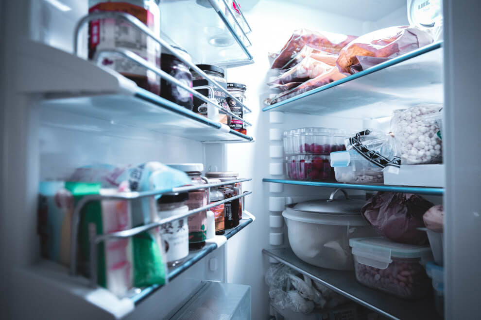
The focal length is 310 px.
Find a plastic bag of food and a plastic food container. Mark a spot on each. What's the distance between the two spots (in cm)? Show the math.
Plastic bag of food: at (380, 47), depth ≈ 66.9 cm
Plastic food container: at (326, 231), depth ≈ 77.9 cm
Gap across the image ≈ 42.9 cm
Depth gap = 77.9 - 66.9 = 11.0 cm
Straight-line distance = sqrt(gap across the image^2 + depth gap^2) = sqrt(42.9^2 + 11.0^2) = 44.3 cm
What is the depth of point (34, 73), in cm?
38.0
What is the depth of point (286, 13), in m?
1.039
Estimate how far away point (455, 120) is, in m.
0.502
